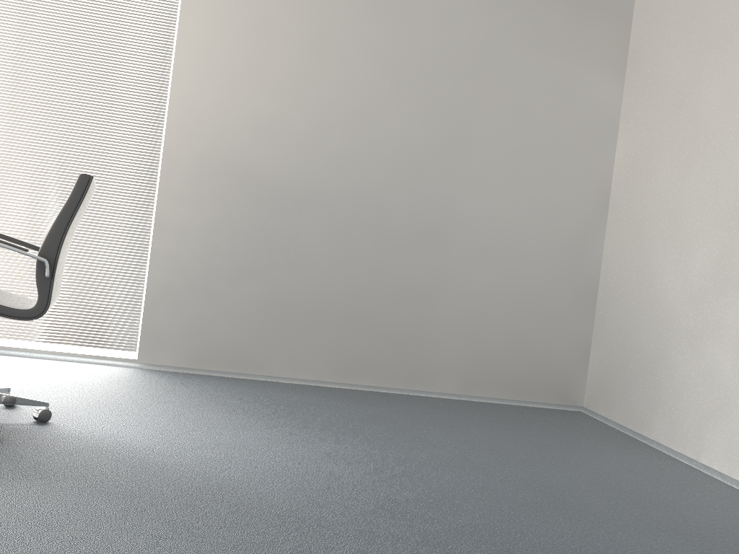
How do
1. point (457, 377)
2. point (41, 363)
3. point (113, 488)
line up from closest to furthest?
point (113, 488)
point (41, 363)
point (457, 377)

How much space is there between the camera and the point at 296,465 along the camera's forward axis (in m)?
2.54

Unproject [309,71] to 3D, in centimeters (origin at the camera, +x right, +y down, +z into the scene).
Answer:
(-40, -137, 426)

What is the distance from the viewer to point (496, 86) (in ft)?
14.6

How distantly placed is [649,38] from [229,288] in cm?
328

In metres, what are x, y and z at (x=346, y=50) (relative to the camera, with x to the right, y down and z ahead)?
(-0.16, -1.52, 4.29)

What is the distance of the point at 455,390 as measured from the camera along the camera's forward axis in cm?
445

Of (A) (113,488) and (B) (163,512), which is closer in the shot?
(B) (163,512)

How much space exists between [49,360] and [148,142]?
152 cm

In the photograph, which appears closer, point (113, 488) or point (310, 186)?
point (113, 488)

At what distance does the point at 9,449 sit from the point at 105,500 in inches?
23.9

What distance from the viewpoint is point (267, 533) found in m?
1.88

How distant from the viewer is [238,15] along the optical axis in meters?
4.19

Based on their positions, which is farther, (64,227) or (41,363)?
(41,363)

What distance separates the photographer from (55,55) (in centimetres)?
410

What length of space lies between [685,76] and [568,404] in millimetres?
2293

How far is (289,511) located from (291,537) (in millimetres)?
195

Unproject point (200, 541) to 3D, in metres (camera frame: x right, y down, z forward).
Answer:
(-0.47, 0.73, 1.77)

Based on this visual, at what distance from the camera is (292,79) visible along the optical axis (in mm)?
4246

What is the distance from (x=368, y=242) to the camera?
171 inches

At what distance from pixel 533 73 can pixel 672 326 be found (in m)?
1.98

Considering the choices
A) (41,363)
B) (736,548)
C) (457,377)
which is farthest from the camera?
(457,377)

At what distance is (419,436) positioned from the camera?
3.27 meters
